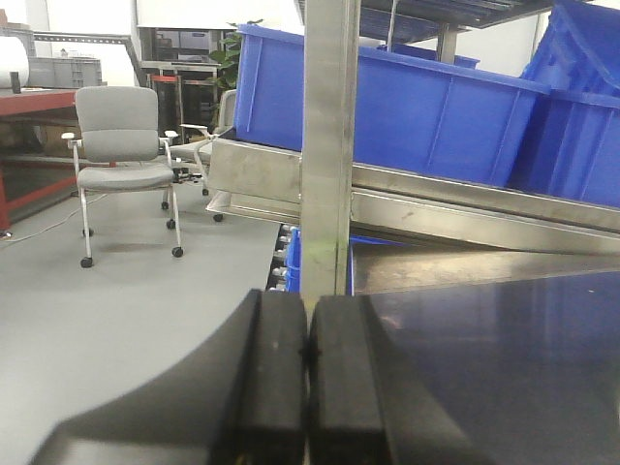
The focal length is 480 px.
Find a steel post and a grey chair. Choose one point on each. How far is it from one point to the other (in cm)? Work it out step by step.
Steel post: at (333, 145), depth ~ 58.5 cm
Grey chair: at (121, 155), depth ~ 277.4 cm
Gap across the image ~ 109.6 cm
Depth gap = 277.4 - 58.5 = 218.9 cm
Distance = sqrt(gap across the image**2 + depth gap**2) = sqrt(109.6**2 + 218.9**2) = 244.8 cm
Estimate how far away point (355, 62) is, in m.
0.56
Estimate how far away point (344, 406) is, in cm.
7.6
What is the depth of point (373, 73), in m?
0.72
